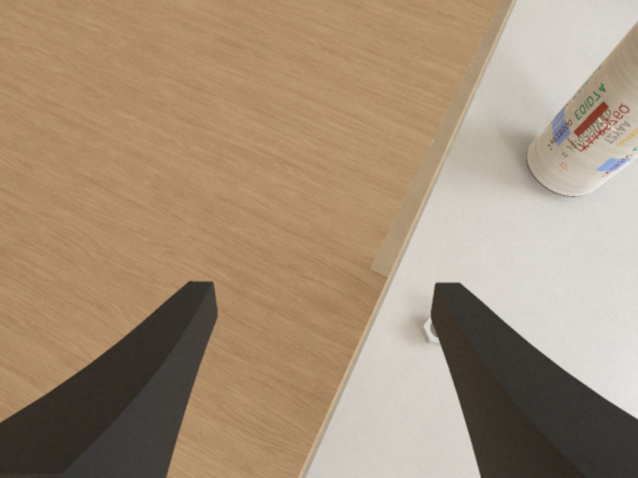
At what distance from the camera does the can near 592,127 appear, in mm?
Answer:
around 224 mm
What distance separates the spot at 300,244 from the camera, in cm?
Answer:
around 126.9 cm
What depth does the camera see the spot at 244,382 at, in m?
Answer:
around 1.094 m
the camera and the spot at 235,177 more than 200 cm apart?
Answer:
no
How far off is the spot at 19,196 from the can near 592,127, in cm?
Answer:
around 157.1 cm
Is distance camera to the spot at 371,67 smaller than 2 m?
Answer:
yes
